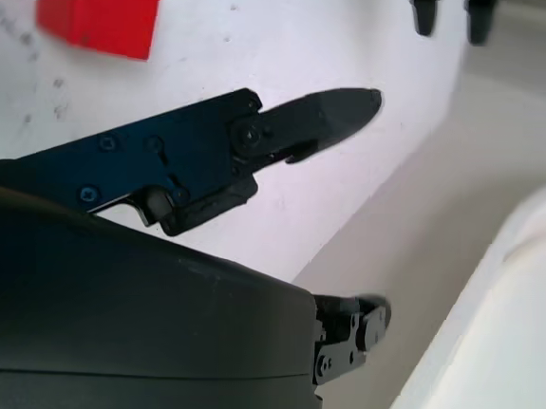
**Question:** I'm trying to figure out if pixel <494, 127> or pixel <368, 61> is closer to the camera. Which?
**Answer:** Pixel <368, 61>

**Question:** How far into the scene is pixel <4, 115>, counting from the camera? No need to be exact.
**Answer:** Approx. 23 cm

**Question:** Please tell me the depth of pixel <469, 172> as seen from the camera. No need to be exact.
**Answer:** Approx. 115 cm

